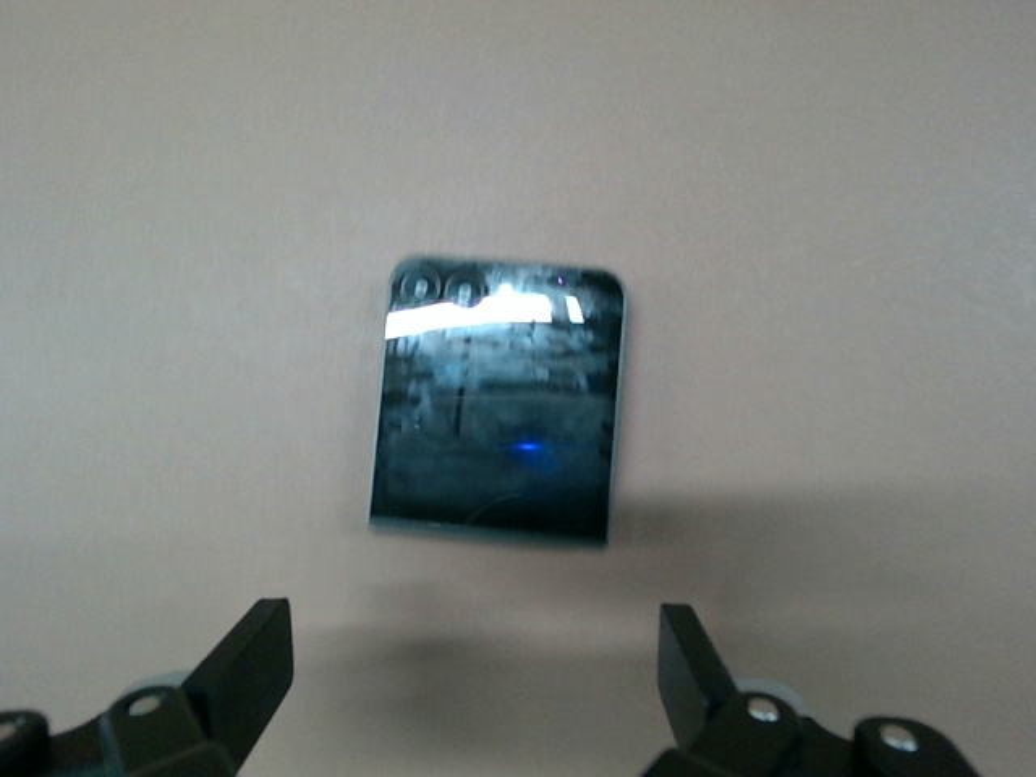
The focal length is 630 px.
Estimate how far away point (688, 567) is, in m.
0.198
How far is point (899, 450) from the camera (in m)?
0.197
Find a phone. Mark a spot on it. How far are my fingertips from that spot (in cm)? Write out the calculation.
Where the fingertips would meet: at (480, 619), depth ~ 16.4 cm
Phone: at (502, 368), depth ~ 19.3 cm
Forward = object depth - fingertip depth = 19.3 - 16.4 = 2.9 cm
Right of the fingertips ~ 0.5 cm
Down from the fingertips ~ -6.7 cm
Straight-line distance = sqrt(forward**2 + right**2 + down**2) = sqrt(2.9**2 + 0.5**2 + (-6.7)**2) = 7.3 cm
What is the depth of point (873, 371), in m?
0.198
